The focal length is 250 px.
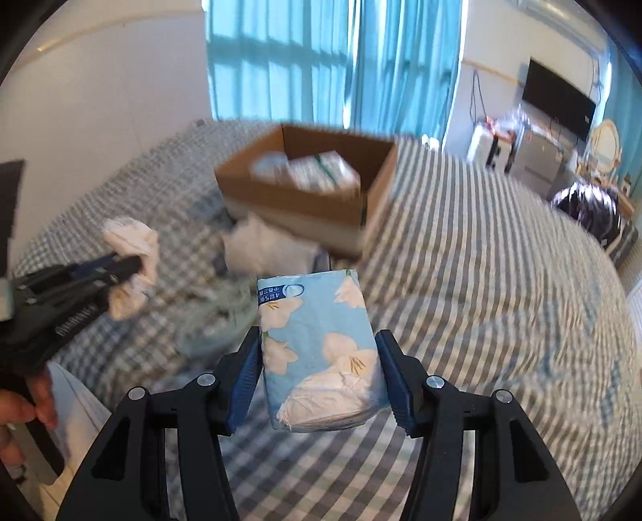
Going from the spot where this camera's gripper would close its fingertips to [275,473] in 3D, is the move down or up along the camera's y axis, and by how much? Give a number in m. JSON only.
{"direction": "down", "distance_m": 0.102}

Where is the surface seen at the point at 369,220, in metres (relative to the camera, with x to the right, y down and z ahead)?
(0.057, -0.057, 0.283)

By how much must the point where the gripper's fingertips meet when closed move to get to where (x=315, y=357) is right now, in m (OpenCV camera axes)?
(-0.003, -0.002, -0.038)

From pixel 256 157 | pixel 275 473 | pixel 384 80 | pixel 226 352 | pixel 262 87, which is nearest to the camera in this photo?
pixel 275 473

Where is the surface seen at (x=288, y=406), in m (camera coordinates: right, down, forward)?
(-0.012, 0.050, 0.080)

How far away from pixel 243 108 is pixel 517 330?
1.288m

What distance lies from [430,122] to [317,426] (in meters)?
2.406

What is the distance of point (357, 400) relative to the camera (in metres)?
0.081

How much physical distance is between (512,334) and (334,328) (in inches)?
10.47

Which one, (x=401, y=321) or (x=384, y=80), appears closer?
(x=401, y=321)

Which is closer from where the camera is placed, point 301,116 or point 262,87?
point 262,87

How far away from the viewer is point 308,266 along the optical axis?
25.5 cm

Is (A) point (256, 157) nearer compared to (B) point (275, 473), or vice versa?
(B) point (275, 473)

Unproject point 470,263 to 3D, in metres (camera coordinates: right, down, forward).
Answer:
(0.216, -0.008, 0.313)

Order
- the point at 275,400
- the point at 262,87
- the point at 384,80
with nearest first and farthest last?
the point at 275,400 → the point at 262,87 → the point at 384,80

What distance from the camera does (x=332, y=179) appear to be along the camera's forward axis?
291 mm

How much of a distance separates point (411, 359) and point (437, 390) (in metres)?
0.019

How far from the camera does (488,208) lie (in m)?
0.390

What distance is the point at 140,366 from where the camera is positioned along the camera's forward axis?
7.79 inches

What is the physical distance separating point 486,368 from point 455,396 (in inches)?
8.25

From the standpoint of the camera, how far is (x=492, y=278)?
29.1cm

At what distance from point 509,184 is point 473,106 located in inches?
66.00

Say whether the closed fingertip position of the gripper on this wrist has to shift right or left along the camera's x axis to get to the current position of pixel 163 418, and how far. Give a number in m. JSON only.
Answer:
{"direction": "left", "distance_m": 0.051}

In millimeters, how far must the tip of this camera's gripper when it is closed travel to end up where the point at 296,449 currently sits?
92

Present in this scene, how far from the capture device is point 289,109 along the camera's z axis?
121.9 centimetres

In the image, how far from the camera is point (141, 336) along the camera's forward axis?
0.741 ft

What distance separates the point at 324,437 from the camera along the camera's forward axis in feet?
0.487
